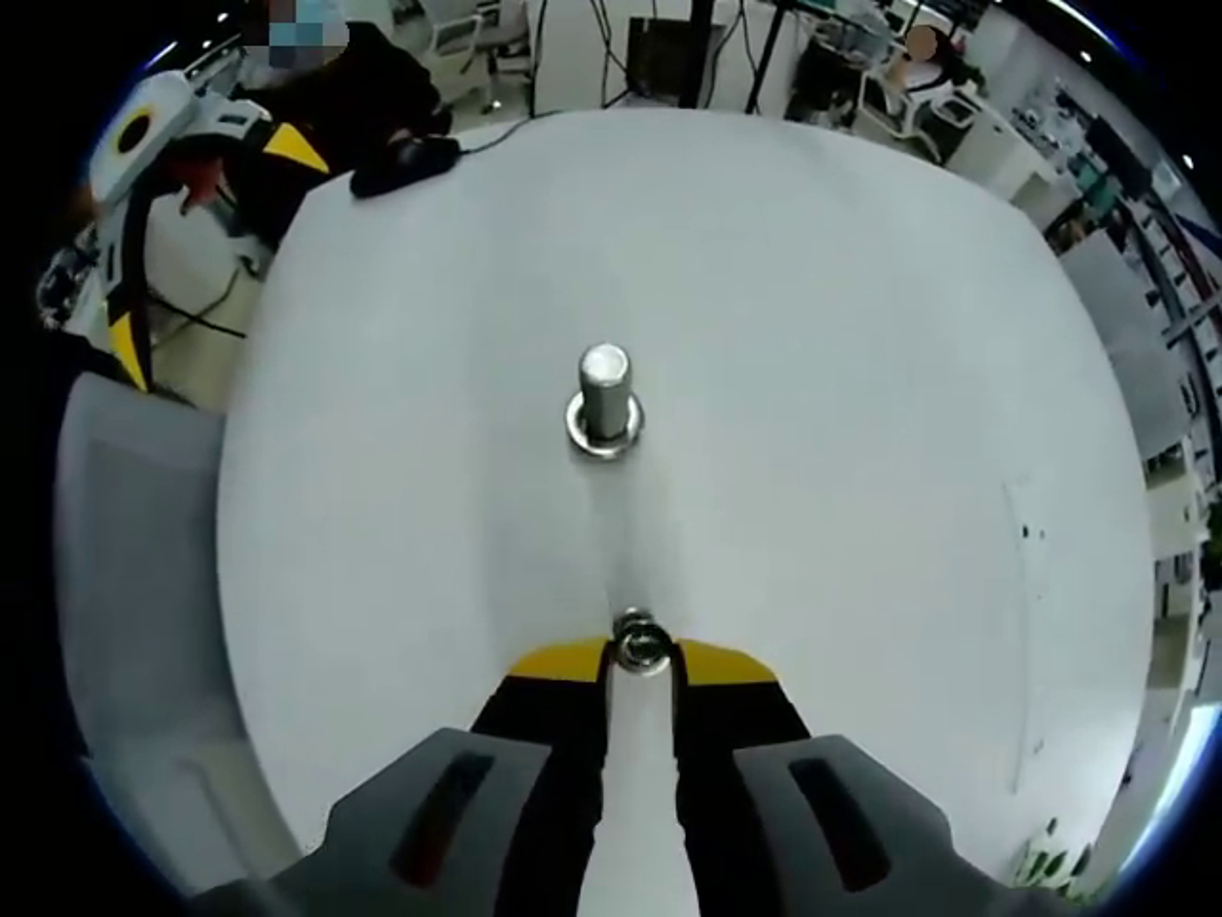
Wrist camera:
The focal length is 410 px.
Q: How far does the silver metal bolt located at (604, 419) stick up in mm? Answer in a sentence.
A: In this pose, the height of the silver metal bolt located at (604, 419) is 66 millimeters.
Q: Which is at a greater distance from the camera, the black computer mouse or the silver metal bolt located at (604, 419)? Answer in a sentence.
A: Checking the black computer mouse against the silver metal bolt located at (604, 419), the farther from the camera turns out to be the black computer mouse.
